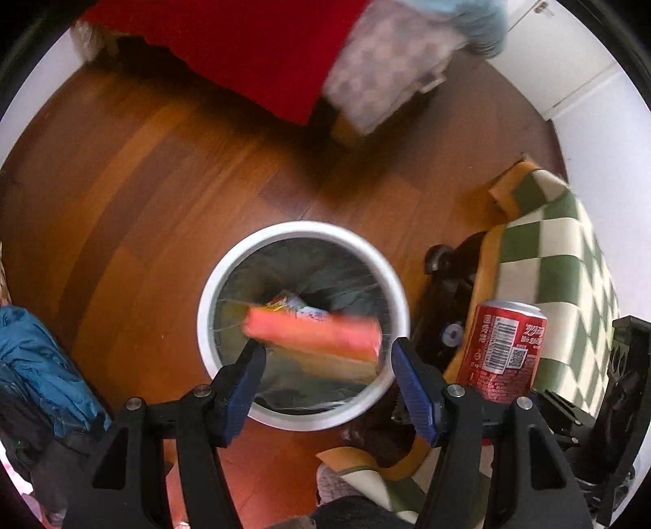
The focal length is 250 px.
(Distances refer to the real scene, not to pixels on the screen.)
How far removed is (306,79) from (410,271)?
519 mm

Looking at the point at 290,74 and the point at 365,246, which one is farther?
the point at 290,74

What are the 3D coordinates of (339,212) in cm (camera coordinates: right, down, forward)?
(2.7, -15.6, 60.0)

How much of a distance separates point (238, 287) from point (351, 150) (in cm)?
52.9

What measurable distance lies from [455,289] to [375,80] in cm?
50.3

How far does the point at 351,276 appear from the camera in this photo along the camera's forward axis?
348 millimetres

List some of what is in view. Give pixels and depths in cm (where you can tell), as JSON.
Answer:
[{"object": "red sheet", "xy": [244, 49]}, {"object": "can", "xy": [502, 349]}, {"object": "white round trash bin", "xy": [211, 293], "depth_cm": 25.0}, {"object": "blue garment", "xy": [37, 357]}]

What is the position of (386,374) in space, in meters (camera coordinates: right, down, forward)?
(0.072, 0.124, 0.287)

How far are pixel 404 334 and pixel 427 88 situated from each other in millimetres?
412

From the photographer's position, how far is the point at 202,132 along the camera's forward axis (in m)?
0.544

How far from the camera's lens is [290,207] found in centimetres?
57.2

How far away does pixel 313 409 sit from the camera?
277 mm

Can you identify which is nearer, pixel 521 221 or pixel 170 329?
pixel 521 221

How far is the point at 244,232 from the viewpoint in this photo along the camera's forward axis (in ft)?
1.762

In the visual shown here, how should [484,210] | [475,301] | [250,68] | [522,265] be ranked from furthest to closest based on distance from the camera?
[484,210] > [250,68] > [475,301] > [522,265]

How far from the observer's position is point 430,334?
0.528 m

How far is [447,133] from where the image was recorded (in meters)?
0.771

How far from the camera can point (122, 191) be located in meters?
0.466
